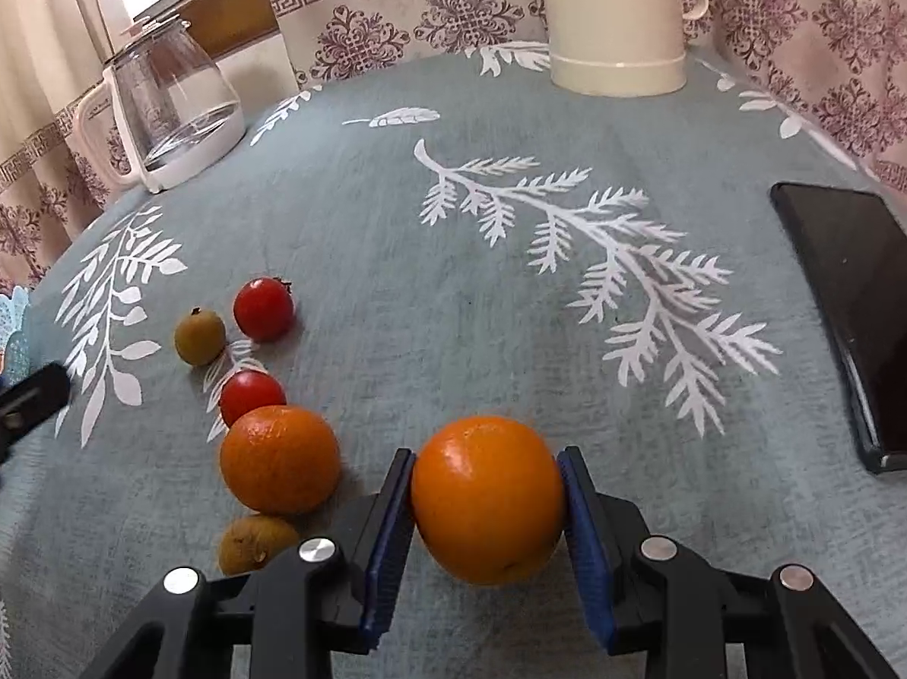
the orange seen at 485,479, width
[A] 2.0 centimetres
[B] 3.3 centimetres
[B]

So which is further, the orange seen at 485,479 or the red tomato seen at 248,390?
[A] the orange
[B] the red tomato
[B]

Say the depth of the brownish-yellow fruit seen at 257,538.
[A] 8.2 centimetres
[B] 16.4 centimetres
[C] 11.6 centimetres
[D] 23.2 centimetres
[C]

